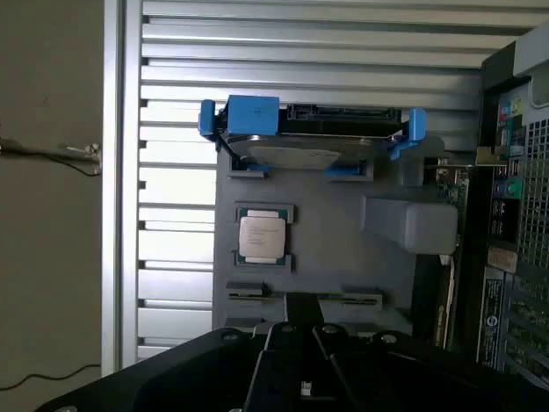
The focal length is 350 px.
How far into the scene is point <227, 66>, counting from the camera? No need to be exact. Answer in a sentence.
Answer:
Along the camera's viewing axis, point <227, 66> is 34 centimetres out.
How far into the scene is point <76, 279>, counting from the camera? No need to be exact. Answer in a sentence.
Answer:
Along the camera's viewing axis, point <76, 279> is 122 centimetres out.
How far into the scene is point <265, 63>, counting from the camera? No need to be exact. Answer in a sentence.
Answer:
Along the camera's viewing axis, point <265, 63> is 34 centimetres out.
How far into the scene is point <176, 201>, counting from the camera? No need to be exact. Answer in a sentence.
Answer:
Along the camera's viewing axis, point <176, 201> is 34 centimetres out.
How far into the scene is point <173, 366>, counting from the camera? No need to be exact. Answer in a sentence.
Answer:
Along the camera's viewing axis, point <173, 366> is 9 centimetres out.
